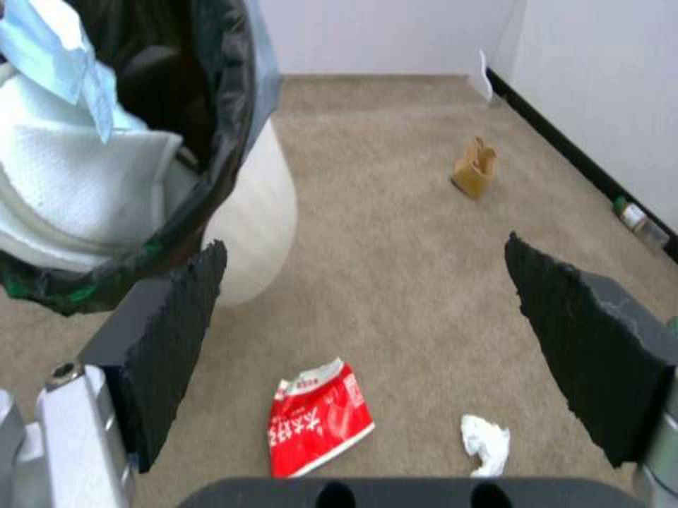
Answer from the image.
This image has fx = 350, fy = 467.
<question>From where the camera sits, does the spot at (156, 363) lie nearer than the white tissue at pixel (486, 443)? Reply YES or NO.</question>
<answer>YES</answer>
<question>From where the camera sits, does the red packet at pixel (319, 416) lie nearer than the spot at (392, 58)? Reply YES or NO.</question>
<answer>YES</answer>
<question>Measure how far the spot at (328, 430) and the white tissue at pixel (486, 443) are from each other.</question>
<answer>It comes to 257 millimetres.</answer>
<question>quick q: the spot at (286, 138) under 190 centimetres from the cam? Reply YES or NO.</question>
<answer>YES</answer>
